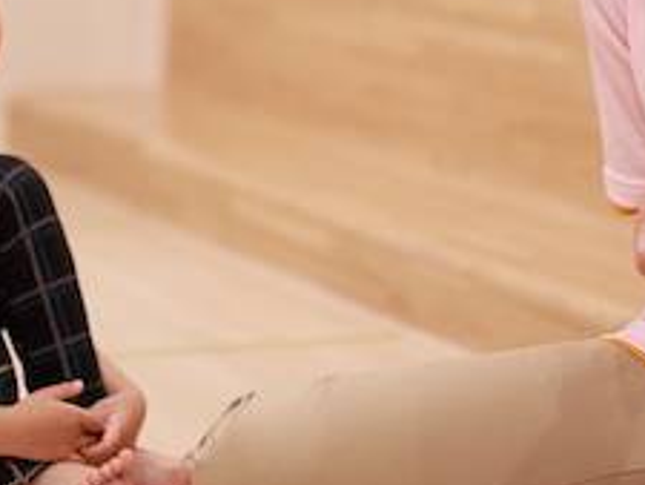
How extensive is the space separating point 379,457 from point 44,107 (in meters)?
2.45

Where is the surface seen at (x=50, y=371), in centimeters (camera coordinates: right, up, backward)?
(-28, -13, -198)

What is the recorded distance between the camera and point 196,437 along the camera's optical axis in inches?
90.3

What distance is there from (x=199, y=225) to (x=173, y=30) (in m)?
1.01

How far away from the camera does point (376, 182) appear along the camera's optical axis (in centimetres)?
329

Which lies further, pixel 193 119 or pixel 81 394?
pixel 193 119

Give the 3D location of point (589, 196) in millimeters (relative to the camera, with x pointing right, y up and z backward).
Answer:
(430, 74, -3049)

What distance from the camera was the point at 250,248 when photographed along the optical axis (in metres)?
3.24

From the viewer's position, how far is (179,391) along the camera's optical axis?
2.48 m

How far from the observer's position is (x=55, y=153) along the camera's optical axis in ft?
13.1

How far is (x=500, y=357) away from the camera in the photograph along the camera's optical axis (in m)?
1.83

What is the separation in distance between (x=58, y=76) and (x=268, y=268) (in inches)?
54.0

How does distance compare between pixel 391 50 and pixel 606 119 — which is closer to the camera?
pixel 606 119

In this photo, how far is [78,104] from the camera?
409cm

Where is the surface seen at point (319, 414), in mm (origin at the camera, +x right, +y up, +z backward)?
(-3, -161, -1795)

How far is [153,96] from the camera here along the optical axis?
167 inches

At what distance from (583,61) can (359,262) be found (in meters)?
0.49

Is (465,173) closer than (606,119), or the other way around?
(606,119)

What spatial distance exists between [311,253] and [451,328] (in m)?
0.40

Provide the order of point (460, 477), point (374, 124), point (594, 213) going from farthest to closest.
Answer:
point (374, 124) → point (594, 213) → point (460, 477)

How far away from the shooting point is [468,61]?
3.30 meters

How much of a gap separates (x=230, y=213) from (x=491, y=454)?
1.58 metres

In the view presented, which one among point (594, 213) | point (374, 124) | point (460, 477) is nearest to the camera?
point (460, 477)
